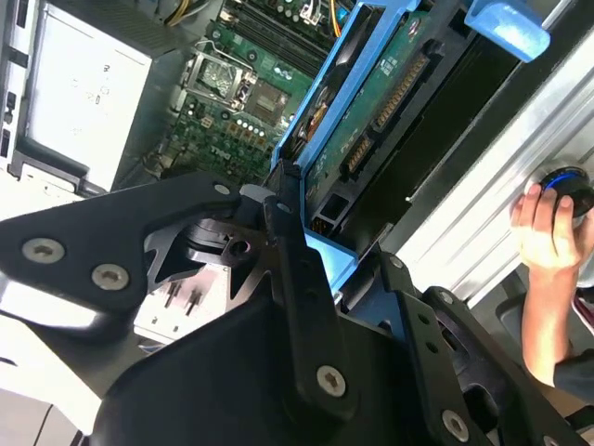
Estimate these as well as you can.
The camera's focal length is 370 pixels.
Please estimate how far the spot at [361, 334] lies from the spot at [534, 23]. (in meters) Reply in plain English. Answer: The direct distance between the spot at [361, 334] and the spot at [534, 23] works out to 0.087 meters.
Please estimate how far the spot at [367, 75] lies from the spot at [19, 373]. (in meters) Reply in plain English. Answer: The direct distance between the spot at [367, 75] and the spot at [19, 373] works out to 0.131 meters.
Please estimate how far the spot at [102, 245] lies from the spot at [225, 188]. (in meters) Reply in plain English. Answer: The direct distance between the spot at [102, 245] and the spot at [225, 188] works out to 0.045 meters.
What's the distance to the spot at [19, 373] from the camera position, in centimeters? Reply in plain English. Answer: The range from the camera to the spot at [19, 373] is 6.9 centimeters.
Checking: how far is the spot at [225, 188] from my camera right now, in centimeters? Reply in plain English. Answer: The z-distance from the camera to the spot at [225, 188] is 11.1 centimeters.
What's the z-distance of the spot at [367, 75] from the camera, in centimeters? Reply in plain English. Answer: The distance between the lens and the spot at [367, 75] is 13.5 centimeters.
